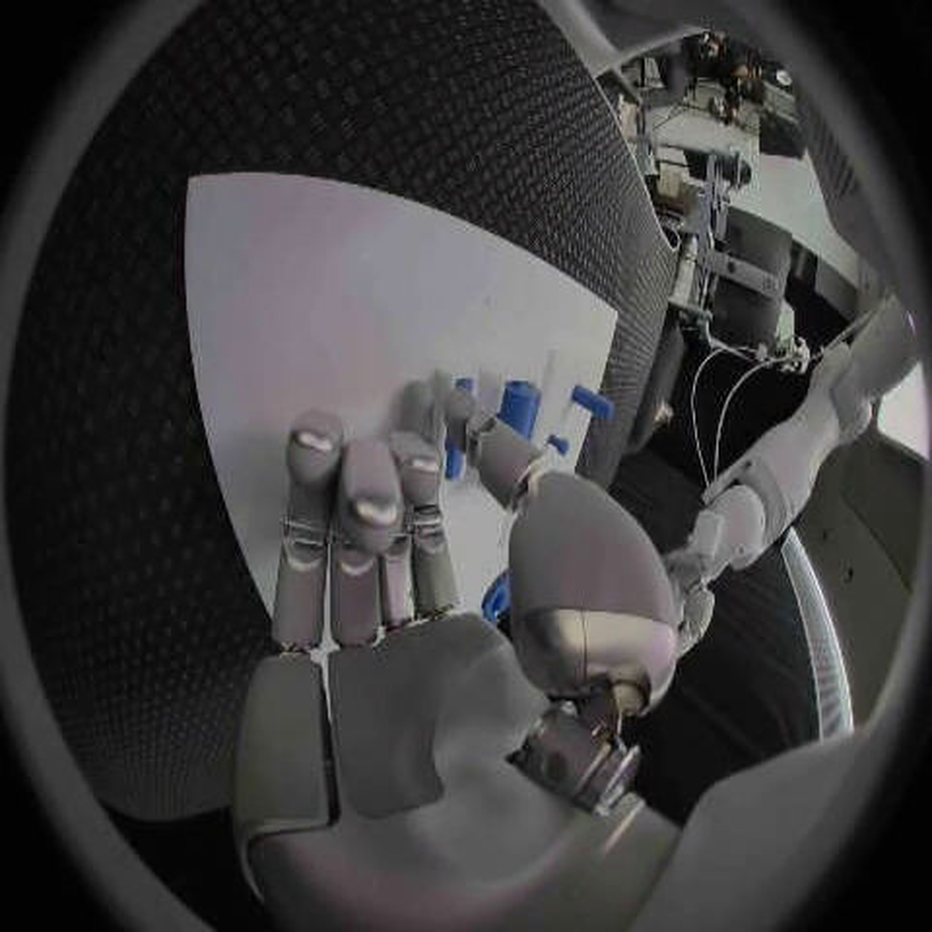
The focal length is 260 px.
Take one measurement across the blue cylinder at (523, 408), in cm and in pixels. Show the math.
Real size ≈ 2.3 cm
Edge pixels: (501, 403), (537, 412)
Size in pixels = √((537 - 501)² + (412 - 403)²) = 37 px
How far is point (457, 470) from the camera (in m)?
0.158
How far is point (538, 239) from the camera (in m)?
0.147
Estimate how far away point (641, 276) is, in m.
0.295
